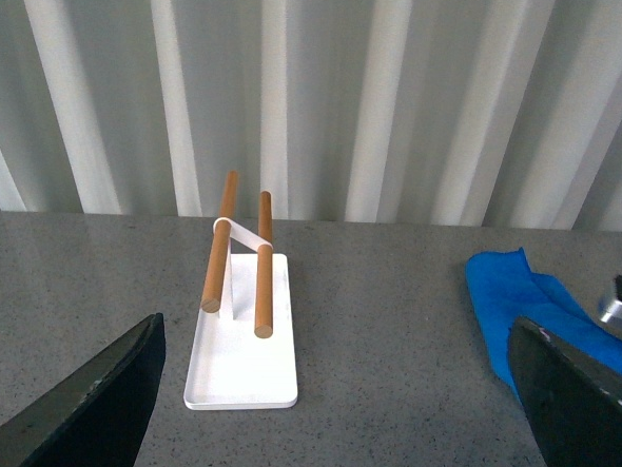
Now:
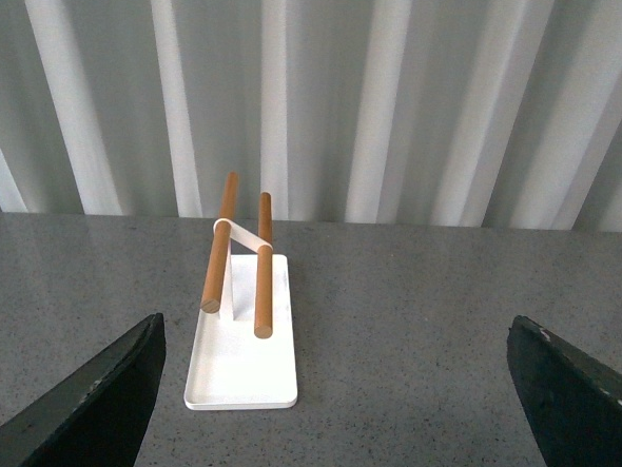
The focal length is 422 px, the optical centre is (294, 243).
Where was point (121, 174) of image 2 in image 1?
[121, 173]
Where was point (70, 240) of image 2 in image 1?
[69, 239]
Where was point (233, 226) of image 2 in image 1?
[233, 225]
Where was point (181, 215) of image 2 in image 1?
[181, 214]
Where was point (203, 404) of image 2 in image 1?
[203, 404]
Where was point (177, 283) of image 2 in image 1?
[177, 282]
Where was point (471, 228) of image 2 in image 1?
[472, 227]
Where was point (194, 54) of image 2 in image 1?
[194, 52]
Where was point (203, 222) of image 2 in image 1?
[203, 222]
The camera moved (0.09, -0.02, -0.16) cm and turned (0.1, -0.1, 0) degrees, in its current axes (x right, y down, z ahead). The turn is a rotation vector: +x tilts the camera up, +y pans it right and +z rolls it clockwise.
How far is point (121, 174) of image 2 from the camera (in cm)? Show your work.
In image 1: (121, 173)
Lens distortion: small
Corrected for the turn = (121, 173) rotated by (-0.1, 0.1, 0) degrees = (122, 174)
Disparity in x = 122 - 121 = 1 px, too small to triangulate
Depth: about 67.8 cm
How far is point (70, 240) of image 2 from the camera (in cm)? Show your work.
In image 1: (69, 239)
Lens distortion: small
Corrected for the turn = (69, 239) rotated by (-0.1, 0.1, 0) degrees = (70, 240)
Disparity in x = 70 - 70 = 0 px, too small to triangulate
Depth: about 64.1 cm
